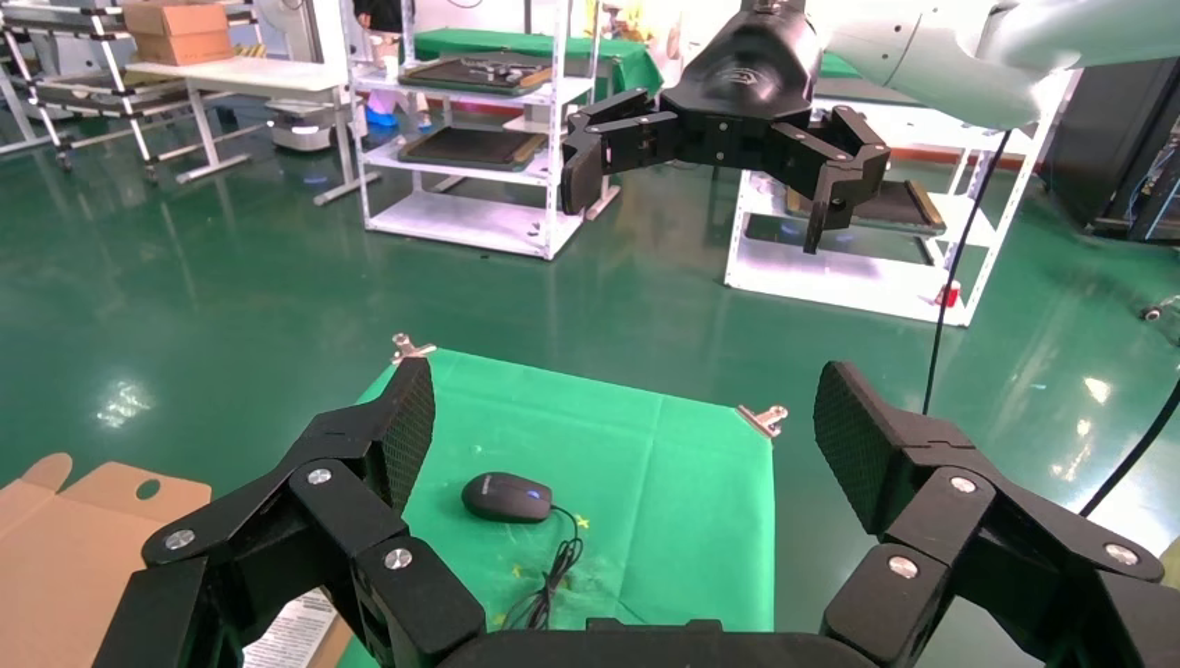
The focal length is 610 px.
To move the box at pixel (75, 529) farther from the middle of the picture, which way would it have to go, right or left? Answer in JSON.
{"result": "left"}
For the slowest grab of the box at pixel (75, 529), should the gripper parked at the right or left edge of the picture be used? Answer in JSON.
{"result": "right"}
